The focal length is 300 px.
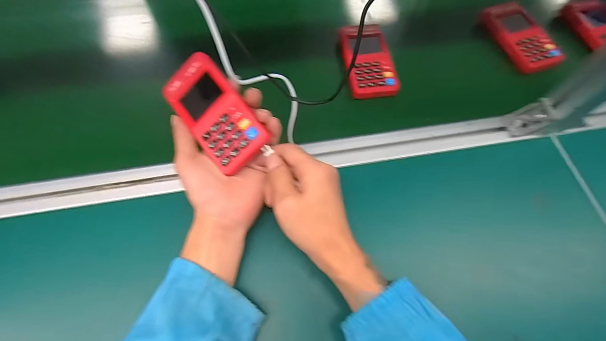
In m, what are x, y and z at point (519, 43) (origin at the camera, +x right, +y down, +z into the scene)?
(0.338, -0.199, 0.467)

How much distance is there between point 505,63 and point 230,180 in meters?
0.464

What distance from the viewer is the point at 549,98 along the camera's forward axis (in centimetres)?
38.9

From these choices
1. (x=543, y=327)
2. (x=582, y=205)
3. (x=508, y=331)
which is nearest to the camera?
(x=582, y=205)

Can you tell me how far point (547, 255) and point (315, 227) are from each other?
39.6 centimetres

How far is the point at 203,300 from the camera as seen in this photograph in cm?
27.6

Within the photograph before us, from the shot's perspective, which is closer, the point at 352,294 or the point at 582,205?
the point at 352,294

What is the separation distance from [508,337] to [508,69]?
439 millimetres

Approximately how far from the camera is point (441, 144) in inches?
16.21

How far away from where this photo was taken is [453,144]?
40.7cm

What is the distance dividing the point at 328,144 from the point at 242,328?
24.7 cm

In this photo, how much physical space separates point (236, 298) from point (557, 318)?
17.89 inches

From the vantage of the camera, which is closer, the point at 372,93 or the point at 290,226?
the point at 290,226

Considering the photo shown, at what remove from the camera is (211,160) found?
332 mm

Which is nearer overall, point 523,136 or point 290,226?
point 290,226

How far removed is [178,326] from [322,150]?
0.264m

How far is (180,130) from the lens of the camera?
1.111 feet

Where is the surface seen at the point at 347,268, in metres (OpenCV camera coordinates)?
(0.041, 0.091, 0.278)

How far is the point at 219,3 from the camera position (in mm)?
550

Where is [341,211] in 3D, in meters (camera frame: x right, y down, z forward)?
(0.040, 0.043, 0.311)

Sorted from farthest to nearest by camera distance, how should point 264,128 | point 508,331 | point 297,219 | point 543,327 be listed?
point 508,331, point 543,327, point 264,128, point 297,219

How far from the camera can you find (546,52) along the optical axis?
17.95 inches

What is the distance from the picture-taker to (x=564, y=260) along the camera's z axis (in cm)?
41.6
